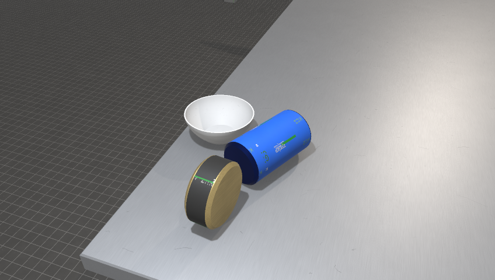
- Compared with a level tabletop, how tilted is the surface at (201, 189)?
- 45 degrees
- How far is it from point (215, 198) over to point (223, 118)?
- 245 mm
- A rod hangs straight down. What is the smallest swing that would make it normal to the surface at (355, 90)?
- 0 degrees
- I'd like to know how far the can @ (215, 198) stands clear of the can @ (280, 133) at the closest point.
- 18 mm
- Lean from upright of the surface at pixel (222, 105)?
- 29 degrees
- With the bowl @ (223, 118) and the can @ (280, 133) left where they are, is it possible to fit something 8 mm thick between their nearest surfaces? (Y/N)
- Y
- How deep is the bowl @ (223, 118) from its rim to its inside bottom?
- 41 mm
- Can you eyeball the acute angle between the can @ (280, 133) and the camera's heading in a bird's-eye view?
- 44 degrees
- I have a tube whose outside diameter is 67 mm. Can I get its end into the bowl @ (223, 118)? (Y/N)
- Y
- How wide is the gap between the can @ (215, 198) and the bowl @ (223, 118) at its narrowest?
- 76 mm
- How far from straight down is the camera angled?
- 53 degrees
